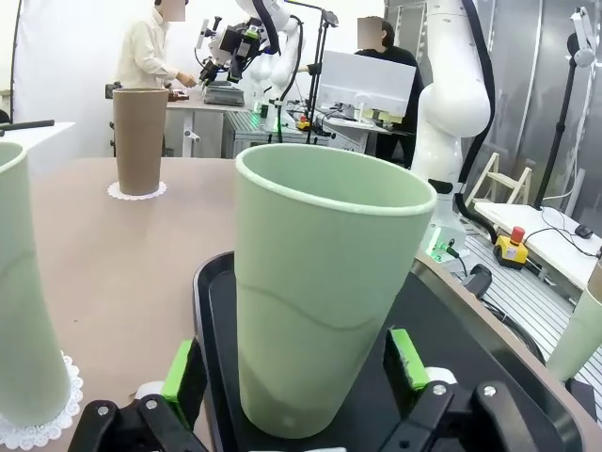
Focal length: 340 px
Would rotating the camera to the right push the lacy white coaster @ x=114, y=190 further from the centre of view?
yes

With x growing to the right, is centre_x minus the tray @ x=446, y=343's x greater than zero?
no

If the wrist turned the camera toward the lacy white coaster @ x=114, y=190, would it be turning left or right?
left

